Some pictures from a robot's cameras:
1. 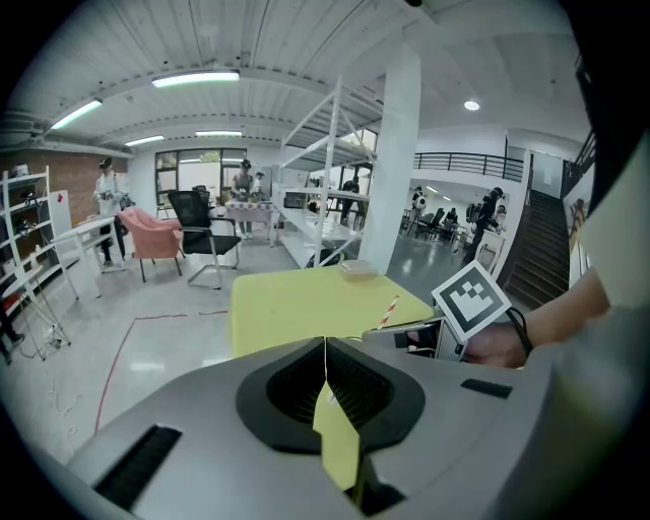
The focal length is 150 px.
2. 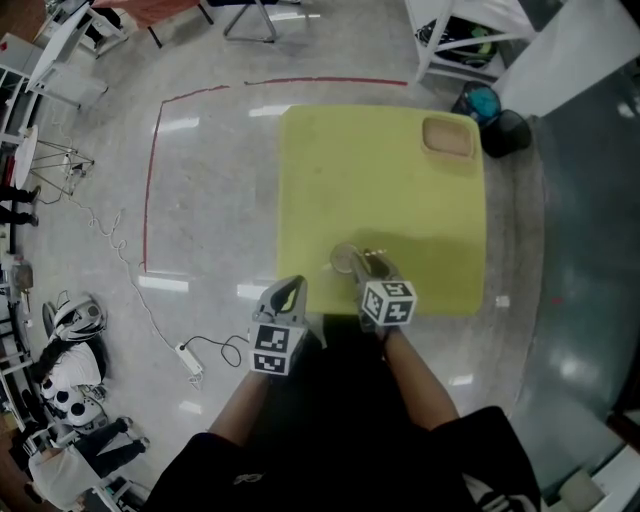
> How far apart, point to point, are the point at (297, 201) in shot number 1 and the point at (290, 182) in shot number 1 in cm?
Just about 74 cm.
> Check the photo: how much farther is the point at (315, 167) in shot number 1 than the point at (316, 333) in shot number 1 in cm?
187 cm, approximately.
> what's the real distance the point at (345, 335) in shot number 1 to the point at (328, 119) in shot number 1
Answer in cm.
Looks like 202 cm.
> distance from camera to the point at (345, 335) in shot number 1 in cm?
Looks like 38 cm.
